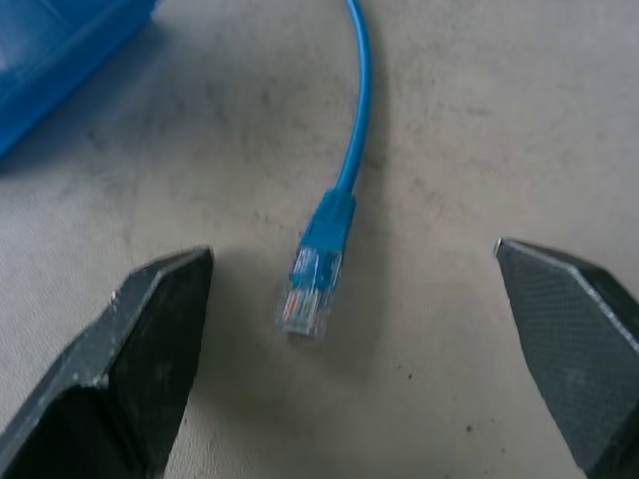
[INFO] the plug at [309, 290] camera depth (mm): 89
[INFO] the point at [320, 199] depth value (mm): 115
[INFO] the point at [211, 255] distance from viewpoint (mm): 99
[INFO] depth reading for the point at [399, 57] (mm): 154
